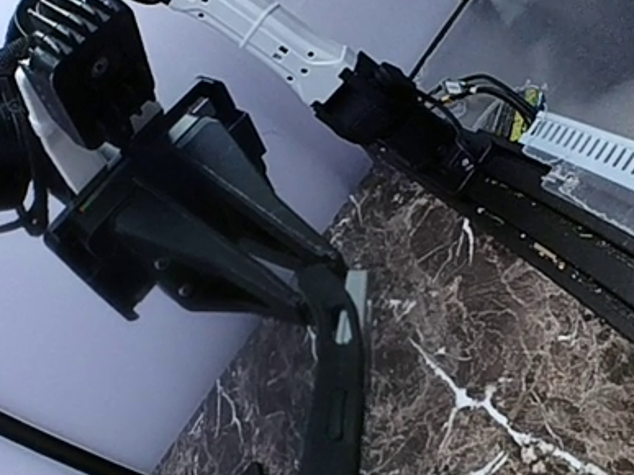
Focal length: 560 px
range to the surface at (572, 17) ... 0.53 metres
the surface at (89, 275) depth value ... 0.22 metres
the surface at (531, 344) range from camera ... 0.38 metres
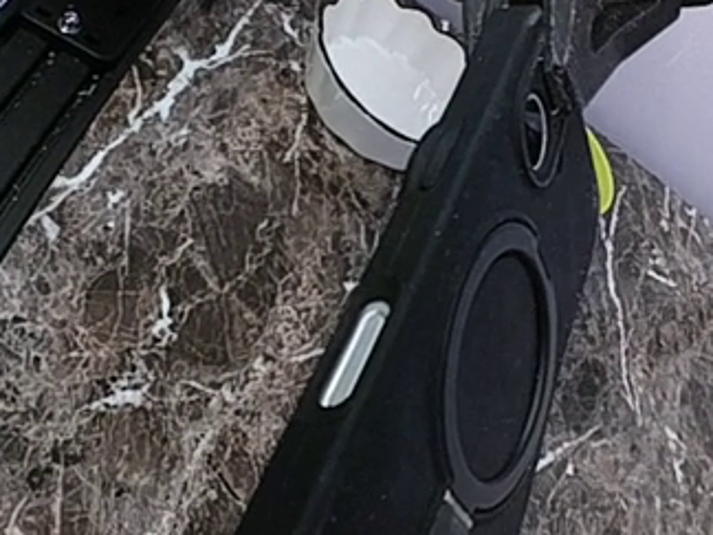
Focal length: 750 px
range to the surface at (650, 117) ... 0.72 metres
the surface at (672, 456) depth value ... 0.53 metres
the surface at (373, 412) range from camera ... 0.10 metres
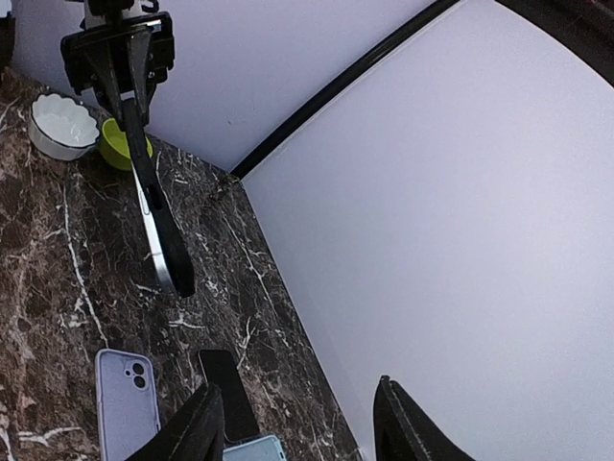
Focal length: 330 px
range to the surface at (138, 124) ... 0.20 metres
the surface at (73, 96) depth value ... 0.57 metres
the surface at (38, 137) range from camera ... 0.38 metres
